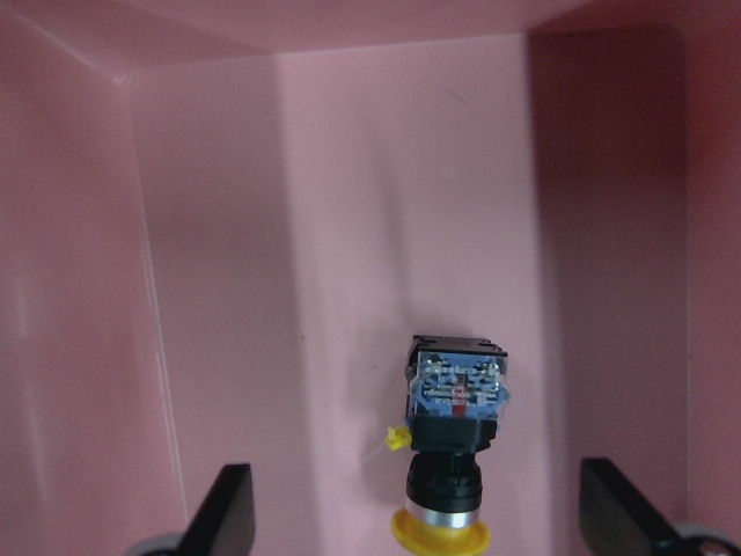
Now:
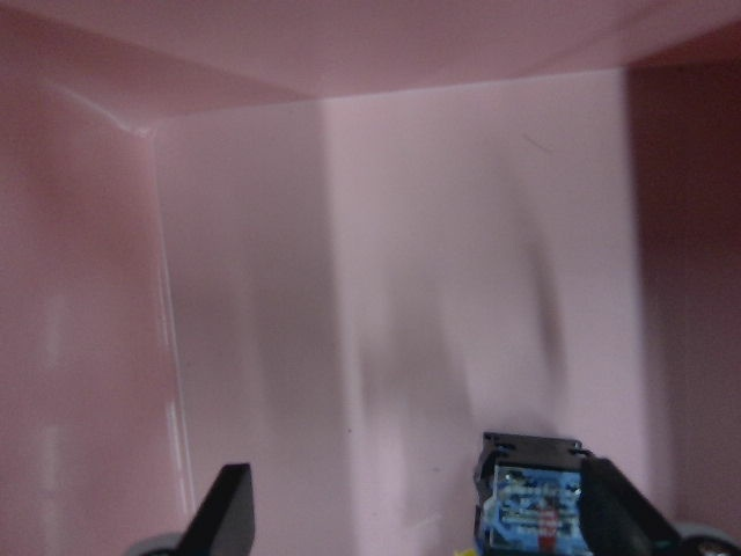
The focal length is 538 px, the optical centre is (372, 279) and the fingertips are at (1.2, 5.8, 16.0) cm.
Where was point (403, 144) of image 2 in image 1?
[345, 94]
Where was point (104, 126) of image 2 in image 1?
[85, 73]
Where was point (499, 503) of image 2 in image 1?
[421, 381]
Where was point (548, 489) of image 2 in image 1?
[459, 368]
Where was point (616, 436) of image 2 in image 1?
[518, 338]
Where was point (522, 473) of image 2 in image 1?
[439, 356]
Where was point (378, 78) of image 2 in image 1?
[322, 37]
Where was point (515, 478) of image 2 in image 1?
[434, 361]
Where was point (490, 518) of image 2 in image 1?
[414, 393]
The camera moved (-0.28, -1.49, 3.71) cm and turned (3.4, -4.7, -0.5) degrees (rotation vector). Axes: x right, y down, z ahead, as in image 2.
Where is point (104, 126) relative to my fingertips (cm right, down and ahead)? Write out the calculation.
In image 1: (85, 73)
Lens distortion: small
Without the rotation = (85, 73) rotated by (-3.4, 4.7, 0.5) degrees = (146, 114)
Parallax in x = 146 - 104 = 42 px
Pixels from centre = 146 - 372 = -226 px
Depth = (focal length * move right - pixels from centre * move ahead) / parallax = (538 * (-0.28) - (-226) * 3.71) / 42 = (-150.64 - (-838.46)) / 42 = 687.82 / 42 = 16.4 cm
Right of the camera = (x - centre x) * depth / focal length = (104 - 372) * 16.4 / 538 = -8.2 cm
Down from the camera = (y - centre y) * depth / focal length = (126 - 279) * 16.4 / 538 = -4.7 cm
From the fingertips = (right, down, depth) - fingertips = (-8.2, -4.7, 16.4) - (1.2, 5.8, 16.0) = (-9.4, -10.5, 0.4) cm
Would closing now pinch that exact spot? no
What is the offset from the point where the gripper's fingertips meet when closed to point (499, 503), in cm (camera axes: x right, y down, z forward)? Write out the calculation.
In image 1: (421, 381)
Lens distortion: small
Without the rotation = (421, 381) rotated by (-3.4, 4.7, 0.5) degrees = (466, 416)
Parallax in y = 416 - 503 = -87 px
Pixels from centre = 416 - 279 = 137 px
Depth = (focal length * move down - pixels from centre * move ahead) / parallax = (538 * (-1.49) - 137 * 3.71) / (-87) = (-801.62 - 508.27) / (-87) = -1309.89 / (-87) = 15.1 cm
Right of the camera = (x - centre x) * depth / focal length = (499 - 372) * 15.1 / 538 = 3.6 cm
Down from the camera = (y - centre y) * depth / focal length = (503 - 279) * 15.1 / 538 = 6.3 cm
From the fingertips = (right, down, depth) - fingertips = (3.6, 6.3, 15.1) - (1.2, 5.8, 16.0) = (2.4, 0.5, -0.9) cm
Would closing now pinch that exact spot? maybe
